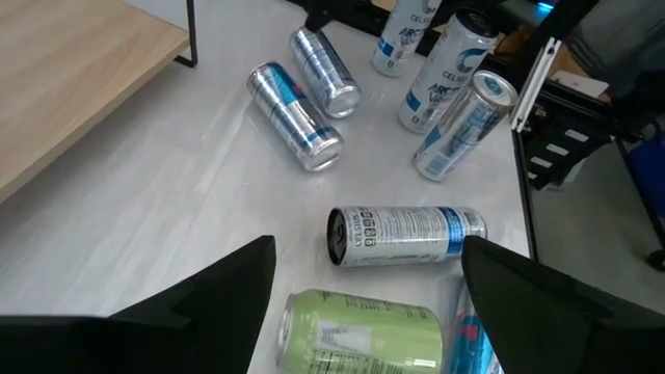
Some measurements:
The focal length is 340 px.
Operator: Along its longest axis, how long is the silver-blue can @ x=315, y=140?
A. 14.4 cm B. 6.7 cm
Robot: A.
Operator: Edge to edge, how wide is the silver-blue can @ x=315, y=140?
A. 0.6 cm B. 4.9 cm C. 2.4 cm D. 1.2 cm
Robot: B.
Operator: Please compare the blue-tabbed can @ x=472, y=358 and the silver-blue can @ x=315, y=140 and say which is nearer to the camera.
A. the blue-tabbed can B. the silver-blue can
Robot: A.
